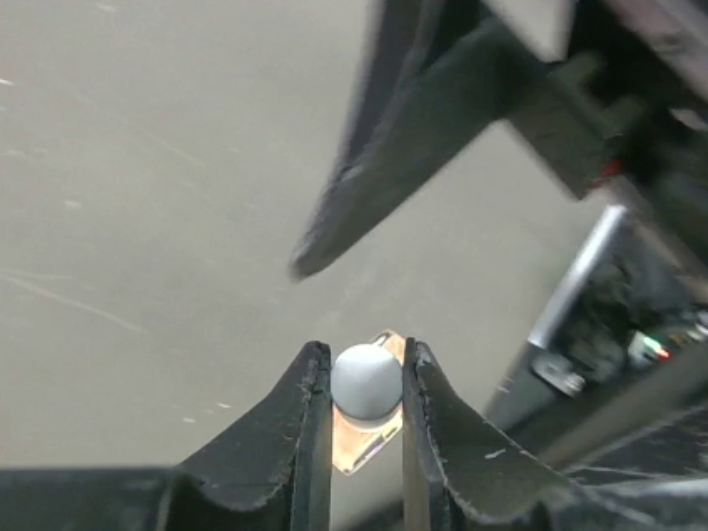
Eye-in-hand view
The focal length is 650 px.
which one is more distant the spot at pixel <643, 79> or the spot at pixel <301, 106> spot at pixel <301, 106>
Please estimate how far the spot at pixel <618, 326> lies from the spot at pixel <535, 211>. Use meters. 0.127
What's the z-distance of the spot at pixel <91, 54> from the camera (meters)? 0.569
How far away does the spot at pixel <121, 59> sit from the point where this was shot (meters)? 0.572
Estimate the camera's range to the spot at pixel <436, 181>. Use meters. 0.592
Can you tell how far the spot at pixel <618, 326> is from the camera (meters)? 0.561
